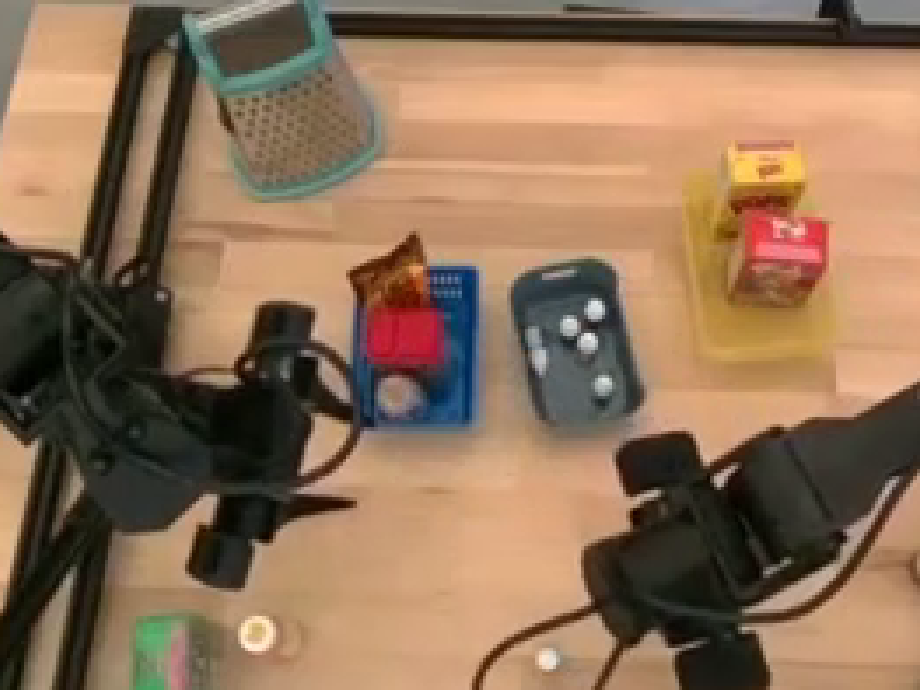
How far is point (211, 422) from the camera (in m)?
0.677
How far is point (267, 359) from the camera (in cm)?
73.2
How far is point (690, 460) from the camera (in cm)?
81.9
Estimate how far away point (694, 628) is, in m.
0.780
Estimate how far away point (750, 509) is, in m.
0.646
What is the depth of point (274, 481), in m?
0.650
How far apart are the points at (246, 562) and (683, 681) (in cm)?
30.2
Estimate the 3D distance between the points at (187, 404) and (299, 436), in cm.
7.4
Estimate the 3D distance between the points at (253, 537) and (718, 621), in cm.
32.0
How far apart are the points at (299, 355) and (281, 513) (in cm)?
9.9
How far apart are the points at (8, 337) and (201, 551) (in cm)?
18.6
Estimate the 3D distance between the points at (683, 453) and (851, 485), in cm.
20.6
